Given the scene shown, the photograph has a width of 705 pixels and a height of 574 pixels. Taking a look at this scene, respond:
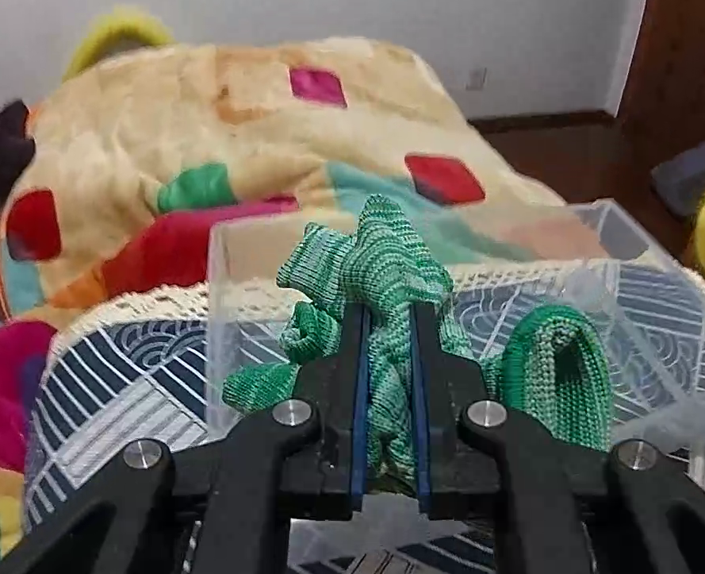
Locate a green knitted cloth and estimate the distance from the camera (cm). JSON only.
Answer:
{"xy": [385, 263], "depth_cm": 13.5}

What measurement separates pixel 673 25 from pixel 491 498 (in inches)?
89.37

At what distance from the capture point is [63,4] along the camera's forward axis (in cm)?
103.6

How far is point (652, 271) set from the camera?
258 mm

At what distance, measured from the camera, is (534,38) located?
1.68 m

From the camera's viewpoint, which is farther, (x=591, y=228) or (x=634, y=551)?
(x=591, y=228)

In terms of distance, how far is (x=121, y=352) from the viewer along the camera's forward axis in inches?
10.64

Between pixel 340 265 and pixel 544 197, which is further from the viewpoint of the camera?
pixel 544 197

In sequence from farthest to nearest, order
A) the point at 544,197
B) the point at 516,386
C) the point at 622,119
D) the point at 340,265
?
the point at 622,119, the point at 544,197, the point at 340,265, the point at 516,386

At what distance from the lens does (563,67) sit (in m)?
1.83

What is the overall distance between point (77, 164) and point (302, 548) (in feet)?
1.73

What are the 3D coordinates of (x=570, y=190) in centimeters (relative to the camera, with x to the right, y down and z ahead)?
(78.5, -33.0, 160.7)

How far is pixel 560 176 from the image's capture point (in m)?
1.68

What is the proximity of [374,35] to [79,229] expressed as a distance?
50.62 inches

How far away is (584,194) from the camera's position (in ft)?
5.22

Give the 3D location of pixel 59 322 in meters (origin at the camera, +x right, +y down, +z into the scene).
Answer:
(-0.286, 0.047, 0.415)

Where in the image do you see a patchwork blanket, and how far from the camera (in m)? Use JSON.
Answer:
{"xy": [234, 128], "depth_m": 0.599}

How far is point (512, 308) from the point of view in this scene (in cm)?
32.0

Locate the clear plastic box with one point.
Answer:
[621,231]

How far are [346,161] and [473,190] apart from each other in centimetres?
15.9
